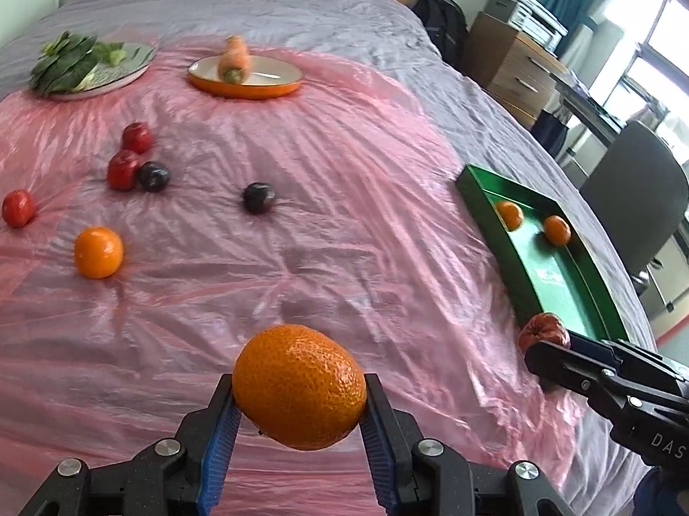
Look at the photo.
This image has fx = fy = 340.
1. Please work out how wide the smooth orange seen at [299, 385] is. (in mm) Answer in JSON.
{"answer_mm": 42}
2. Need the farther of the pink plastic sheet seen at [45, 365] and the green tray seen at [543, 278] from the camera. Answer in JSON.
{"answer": "green tray"}
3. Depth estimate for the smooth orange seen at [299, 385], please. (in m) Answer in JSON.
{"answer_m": 0.091}
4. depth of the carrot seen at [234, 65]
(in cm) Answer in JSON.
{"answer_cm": 37.4}
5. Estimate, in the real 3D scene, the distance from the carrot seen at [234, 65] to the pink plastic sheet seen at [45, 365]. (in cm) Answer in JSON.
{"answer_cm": 41.7}
